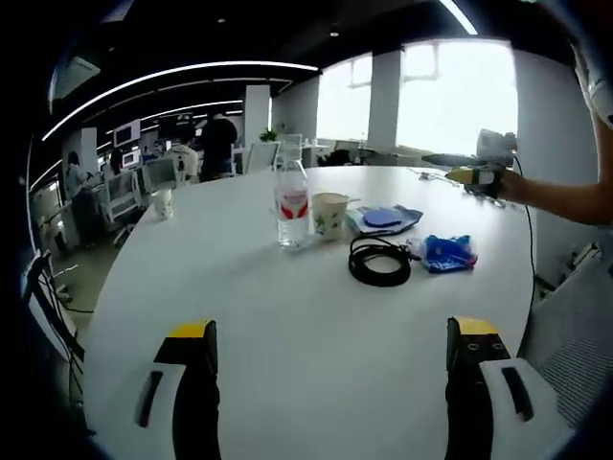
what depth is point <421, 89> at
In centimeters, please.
about 205.4 cm
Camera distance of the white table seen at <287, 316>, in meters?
about 0.233 m
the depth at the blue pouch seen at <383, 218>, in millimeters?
about 483 mm
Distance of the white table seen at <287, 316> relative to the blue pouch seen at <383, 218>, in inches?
about 13.5 in
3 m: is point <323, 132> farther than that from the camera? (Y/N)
Y
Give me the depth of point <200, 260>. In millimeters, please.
about 318 mm
